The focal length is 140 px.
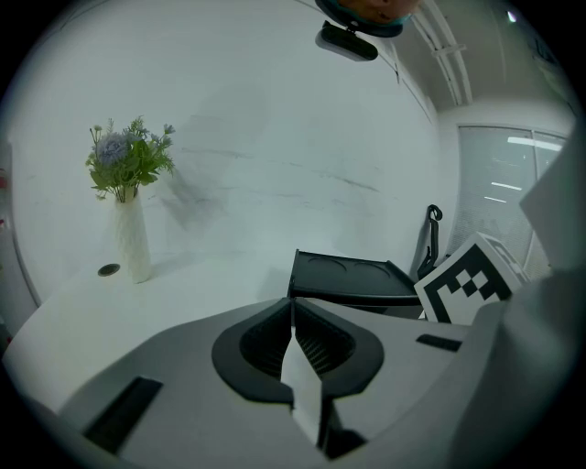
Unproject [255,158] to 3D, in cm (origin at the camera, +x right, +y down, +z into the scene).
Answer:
(-11.3, -22.0, 37.4)

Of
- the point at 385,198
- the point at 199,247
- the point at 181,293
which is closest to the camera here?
the point at 181,293

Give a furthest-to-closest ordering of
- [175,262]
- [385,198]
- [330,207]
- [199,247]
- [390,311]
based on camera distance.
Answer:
1. [385,198]
2. [330,207]
3. [199,247]
4. [175,262]
5. [390,311]

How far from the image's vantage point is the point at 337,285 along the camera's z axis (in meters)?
0.213

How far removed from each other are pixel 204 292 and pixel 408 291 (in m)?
0.393

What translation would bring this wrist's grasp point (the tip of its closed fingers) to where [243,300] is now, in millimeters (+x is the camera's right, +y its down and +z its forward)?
(-109, 84, 144)

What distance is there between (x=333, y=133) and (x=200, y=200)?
529 millimetres

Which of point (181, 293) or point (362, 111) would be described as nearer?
point (181, 293)

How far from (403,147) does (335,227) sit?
0.804 meters

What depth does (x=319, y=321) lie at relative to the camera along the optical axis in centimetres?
7.6

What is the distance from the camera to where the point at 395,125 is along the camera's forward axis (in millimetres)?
622

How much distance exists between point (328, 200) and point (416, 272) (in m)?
2.037

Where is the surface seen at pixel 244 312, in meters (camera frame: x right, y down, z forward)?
(-0.031, 0.051, 0.079)

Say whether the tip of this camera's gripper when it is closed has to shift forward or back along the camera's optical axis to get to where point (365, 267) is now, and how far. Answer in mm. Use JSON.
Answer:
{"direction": "forward", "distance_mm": 171}

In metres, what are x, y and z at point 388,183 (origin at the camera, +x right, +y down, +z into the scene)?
(0.563, -0.292, 0.697)

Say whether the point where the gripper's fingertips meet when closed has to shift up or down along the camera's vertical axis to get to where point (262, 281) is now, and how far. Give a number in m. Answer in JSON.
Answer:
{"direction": "down", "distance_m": 0.068}

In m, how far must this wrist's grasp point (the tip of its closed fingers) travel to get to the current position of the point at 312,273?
0.136

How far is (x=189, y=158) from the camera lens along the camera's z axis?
29.5 centimetres

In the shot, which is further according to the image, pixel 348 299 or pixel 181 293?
pixel 181 293

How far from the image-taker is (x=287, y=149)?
0.408 metres

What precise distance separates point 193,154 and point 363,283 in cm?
50.2

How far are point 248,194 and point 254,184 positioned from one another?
3.5 centimetres

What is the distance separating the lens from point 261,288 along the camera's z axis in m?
0.305

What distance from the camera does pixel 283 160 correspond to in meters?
0.414

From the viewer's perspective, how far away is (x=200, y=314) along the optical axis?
0.646 ft

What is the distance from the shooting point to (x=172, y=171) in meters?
0.284

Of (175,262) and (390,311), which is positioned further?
(175,262)
